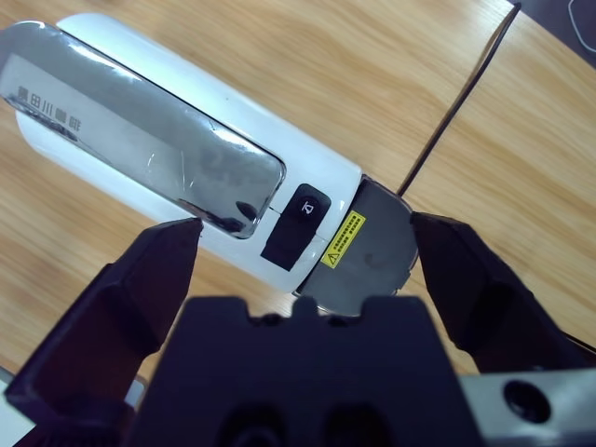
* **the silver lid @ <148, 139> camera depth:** 14.4 centimetres
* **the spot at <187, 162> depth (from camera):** 14.7 centimetres
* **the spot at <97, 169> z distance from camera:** 15.4 centimetres
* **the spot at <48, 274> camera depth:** 37.6 centimetres
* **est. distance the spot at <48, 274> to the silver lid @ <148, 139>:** 37.2 centimetres
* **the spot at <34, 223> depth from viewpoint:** 36.7 centimetres
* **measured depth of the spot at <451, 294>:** 9.5 centimetres
